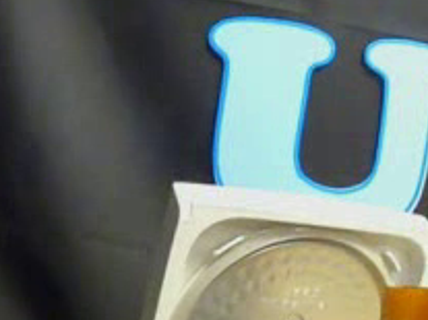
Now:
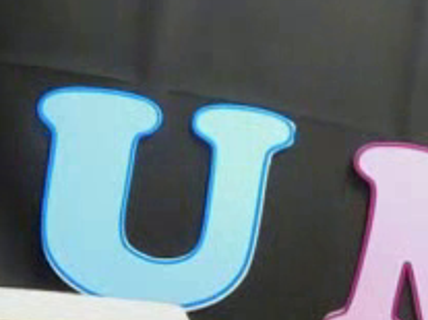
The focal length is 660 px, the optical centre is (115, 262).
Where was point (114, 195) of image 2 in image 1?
[289, 123]
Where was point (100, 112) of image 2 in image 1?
[274, 42]
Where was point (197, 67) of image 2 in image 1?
[366, 3]
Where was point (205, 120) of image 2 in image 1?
[377, 53]
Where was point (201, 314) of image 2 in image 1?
hidden
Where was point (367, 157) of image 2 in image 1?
out of view
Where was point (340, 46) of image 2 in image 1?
out of view
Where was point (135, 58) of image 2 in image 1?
out of view
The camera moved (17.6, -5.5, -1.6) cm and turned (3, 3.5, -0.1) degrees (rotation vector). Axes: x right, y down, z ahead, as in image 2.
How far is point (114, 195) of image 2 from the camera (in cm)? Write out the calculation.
In image 1: (289, 123)
Lens distortion: too large to triangulate
Estimated depth: about 83.9 cm
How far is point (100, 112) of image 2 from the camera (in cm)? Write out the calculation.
In image 1: (274, 42)
Lens distortion: too large to triangulate
Estimated depth: about 82.8 cm
